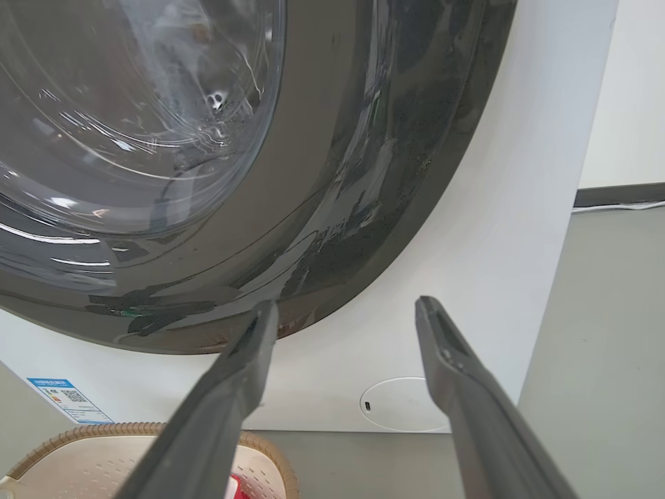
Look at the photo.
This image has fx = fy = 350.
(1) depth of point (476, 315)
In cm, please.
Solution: roughly 24.9 cm
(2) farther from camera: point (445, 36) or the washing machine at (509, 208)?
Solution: the washing machine at (509, 208)
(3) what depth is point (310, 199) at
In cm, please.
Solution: roughly 18.5 cm
